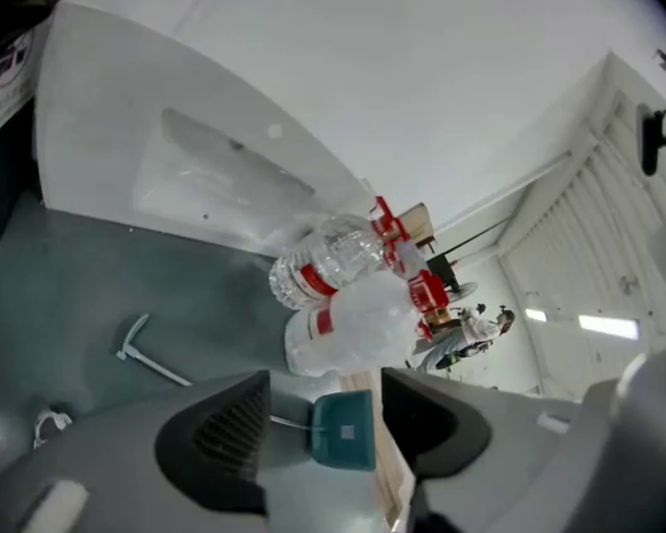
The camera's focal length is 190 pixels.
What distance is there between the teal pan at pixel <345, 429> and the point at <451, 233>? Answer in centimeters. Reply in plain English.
A straight line from the teal pan at pixel <345, 429> to the point at <451, 233> would be 269.1 cm long.
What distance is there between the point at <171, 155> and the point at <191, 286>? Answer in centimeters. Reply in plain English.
A straight line from the point at <171, 155> to the point at <191, 286> would be 37.5 cm long.
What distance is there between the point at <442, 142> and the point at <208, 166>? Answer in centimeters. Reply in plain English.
A straight line from the point at <442, 142> to the point at <208, 166> would be 95.9 cm long.
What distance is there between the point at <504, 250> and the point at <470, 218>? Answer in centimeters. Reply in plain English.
A straight line from the point at <504, 250> to the point at <470, 218> would be 299.2 cm long.
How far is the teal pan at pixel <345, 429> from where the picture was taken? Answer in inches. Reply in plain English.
The teal pan at pixel <345, 429> appears at a camera distance of 19.4 in.
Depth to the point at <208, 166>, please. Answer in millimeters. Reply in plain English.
Measured from the camera, the point at <208, 166> is 402 mm away.
